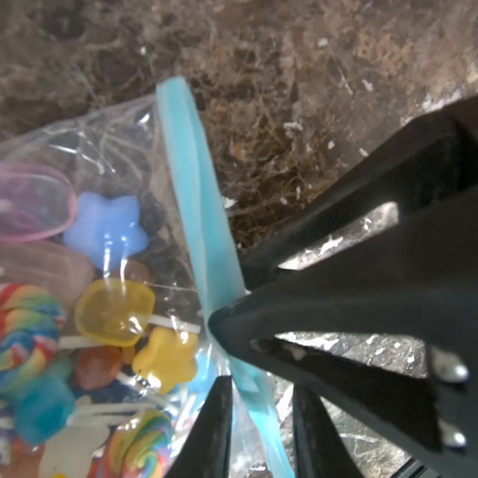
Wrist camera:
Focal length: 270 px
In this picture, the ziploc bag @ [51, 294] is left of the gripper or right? Left.
